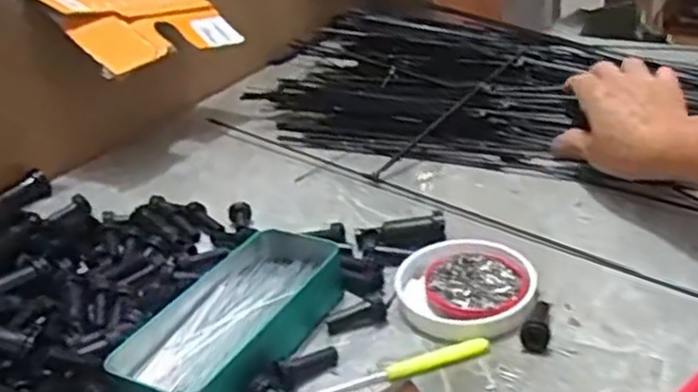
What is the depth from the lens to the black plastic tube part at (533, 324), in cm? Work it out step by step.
Opposite edges: (545, 301), (530, 352)
True span across the line of sight ≈ 3.2 cm
Apparent span = √((545 − 530)² + (352 − 301)²) = 53 px
Focal length ≈ 730 px
Distance from the camera = focal length × true span / apparent span = 730 × 3.2 / 53 = 44.1 cm
